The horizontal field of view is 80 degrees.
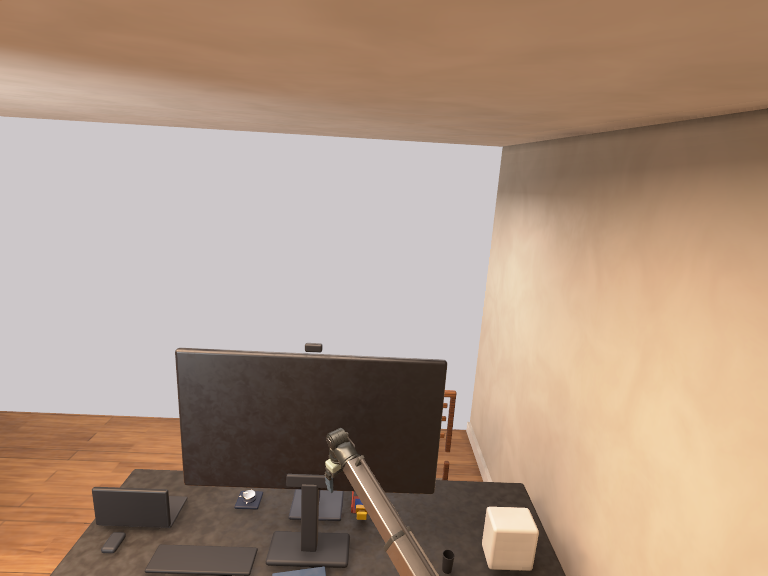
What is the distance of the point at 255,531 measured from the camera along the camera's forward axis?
215.3 centimetres

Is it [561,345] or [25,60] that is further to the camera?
[561,345]

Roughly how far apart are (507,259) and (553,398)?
4.173 feet

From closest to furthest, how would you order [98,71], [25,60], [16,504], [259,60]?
1. [259,60]
2. [25,60]
3. [98,71]
4. [16,504]

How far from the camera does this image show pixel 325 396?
1.840 m

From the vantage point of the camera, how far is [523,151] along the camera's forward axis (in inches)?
126.65

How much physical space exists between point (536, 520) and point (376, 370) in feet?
4.219

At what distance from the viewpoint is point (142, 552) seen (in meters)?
2.005

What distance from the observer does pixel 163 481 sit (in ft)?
8.021

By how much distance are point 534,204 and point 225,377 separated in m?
2.159

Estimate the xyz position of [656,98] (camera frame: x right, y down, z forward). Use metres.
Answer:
(0.699, -0.486, 1.167)

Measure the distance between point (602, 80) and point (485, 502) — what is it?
7.058 feet

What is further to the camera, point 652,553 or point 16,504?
point 16,504

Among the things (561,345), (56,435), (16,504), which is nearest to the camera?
(561,345)

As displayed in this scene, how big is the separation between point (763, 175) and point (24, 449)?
16.494 feet

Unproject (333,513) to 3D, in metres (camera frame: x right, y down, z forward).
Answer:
(-0.251, 1.122, 2.265)

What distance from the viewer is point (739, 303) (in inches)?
50.24

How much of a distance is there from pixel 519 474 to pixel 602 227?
1751 millimetres

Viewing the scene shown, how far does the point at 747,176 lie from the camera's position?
4.168 ft

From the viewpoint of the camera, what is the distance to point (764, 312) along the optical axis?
1.194 m

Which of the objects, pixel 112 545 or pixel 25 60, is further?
pixel 112 545

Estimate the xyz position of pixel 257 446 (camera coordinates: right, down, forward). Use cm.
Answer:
(-52.7, 66.0, 189.4)

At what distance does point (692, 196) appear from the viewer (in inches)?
58.51
